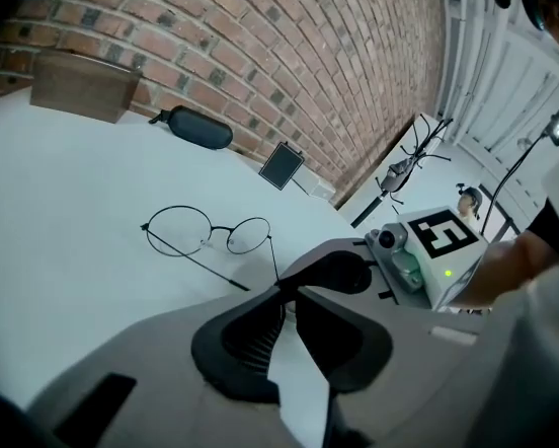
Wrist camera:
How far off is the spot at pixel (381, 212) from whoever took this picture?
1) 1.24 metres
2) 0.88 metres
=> 1
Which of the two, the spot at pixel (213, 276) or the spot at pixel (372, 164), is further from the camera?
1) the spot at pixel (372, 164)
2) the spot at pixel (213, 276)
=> 1
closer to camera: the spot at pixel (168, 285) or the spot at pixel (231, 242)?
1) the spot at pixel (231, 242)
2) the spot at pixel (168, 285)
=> 2
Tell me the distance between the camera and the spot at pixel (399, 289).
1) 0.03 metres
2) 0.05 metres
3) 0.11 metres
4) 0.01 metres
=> 3
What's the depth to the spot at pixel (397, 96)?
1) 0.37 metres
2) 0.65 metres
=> 2
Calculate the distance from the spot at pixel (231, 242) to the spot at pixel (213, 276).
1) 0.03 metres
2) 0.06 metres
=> 2
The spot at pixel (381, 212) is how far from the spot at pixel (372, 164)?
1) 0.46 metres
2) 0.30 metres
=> 1
